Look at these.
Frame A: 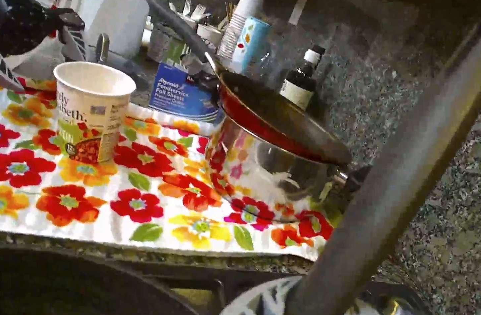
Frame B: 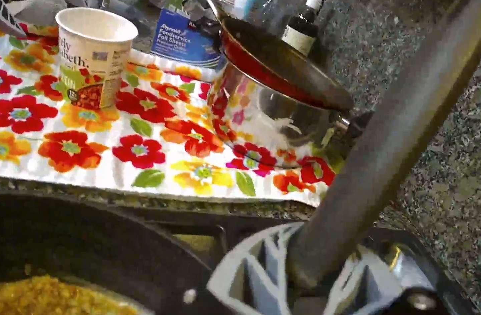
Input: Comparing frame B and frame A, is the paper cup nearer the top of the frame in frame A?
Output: No.
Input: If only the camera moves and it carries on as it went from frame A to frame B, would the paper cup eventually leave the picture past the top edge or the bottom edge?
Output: The top edge.
